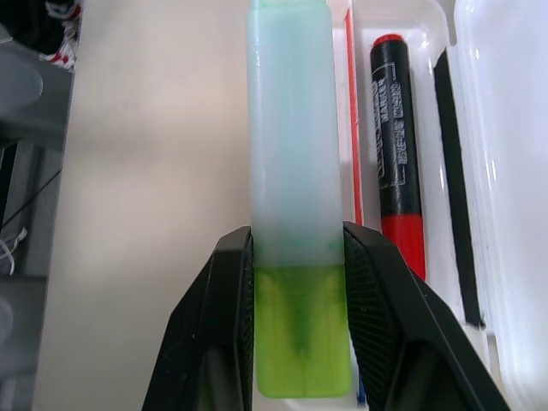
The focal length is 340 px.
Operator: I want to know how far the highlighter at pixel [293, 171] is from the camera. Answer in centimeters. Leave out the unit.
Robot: 8.8
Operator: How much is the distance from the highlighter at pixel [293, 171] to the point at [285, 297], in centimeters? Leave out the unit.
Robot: 3.2
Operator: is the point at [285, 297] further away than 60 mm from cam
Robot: Yep
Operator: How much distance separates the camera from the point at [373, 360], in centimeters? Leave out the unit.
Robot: 6.6
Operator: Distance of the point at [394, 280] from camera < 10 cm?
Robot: Yep
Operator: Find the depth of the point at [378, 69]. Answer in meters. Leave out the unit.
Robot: 0.169
